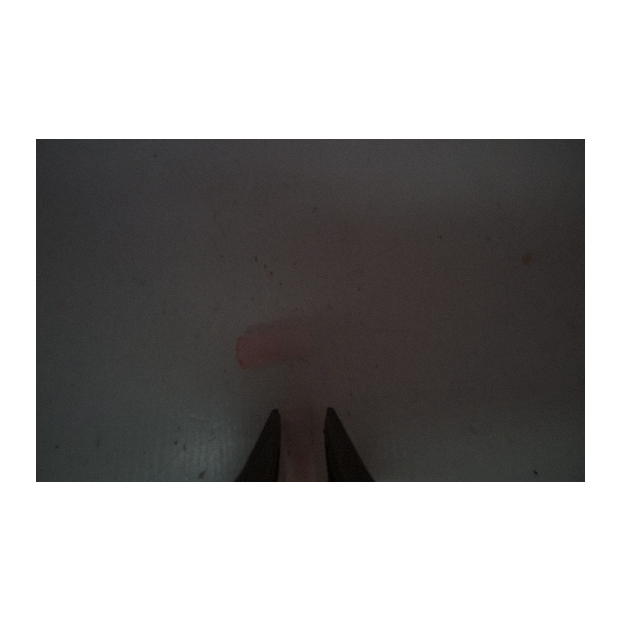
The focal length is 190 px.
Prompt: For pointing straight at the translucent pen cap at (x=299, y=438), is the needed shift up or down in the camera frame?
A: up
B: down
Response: B

